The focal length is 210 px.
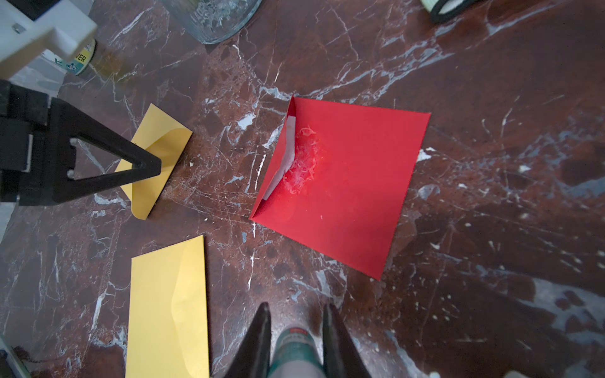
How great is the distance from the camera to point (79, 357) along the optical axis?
0.805ft

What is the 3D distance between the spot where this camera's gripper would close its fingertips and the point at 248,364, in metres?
0.035

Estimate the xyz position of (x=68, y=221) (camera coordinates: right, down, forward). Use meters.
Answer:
(-0.346, 0.045, 0.324)

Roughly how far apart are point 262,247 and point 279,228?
0.074ft

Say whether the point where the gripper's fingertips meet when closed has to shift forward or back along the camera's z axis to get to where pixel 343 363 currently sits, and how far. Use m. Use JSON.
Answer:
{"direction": "back", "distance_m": 0.032}

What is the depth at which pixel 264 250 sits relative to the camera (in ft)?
0.578

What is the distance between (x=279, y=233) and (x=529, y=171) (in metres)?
0.161

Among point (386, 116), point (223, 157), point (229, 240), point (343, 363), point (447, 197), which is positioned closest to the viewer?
point (343, 363)

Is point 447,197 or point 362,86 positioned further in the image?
point 362,86

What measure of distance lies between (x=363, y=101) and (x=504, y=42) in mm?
90

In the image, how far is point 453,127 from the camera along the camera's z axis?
5.46 inches

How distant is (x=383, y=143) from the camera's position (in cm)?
15.3

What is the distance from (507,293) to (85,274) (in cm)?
42.0

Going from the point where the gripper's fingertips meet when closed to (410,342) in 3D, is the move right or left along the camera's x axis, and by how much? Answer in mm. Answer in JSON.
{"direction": "right", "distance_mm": 67}

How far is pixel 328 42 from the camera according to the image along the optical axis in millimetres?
194

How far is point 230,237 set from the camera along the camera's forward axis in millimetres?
193

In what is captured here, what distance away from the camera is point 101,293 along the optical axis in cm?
25.3

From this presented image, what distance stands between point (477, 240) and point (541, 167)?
1.97 inches

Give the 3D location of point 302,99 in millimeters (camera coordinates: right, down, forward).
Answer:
(6, -76, 189)

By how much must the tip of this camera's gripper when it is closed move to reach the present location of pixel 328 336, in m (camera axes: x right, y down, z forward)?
(0.011, -0.001, -0.018)

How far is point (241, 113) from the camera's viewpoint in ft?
0.725

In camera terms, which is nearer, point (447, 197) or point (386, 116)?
point (447, 197)

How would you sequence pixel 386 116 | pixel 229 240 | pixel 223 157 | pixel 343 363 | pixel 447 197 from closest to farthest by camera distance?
pixel 343 363 < pixel 447 197 < pixel 386 116 < pixel 229 240 < pixel 223 157

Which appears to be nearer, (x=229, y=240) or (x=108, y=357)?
(x=229, y=240)

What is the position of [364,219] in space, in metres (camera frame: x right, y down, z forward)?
(0.048, 0.019, 0.147)

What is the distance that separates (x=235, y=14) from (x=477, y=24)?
22.9 cm

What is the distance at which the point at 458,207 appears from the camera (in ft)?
0.422
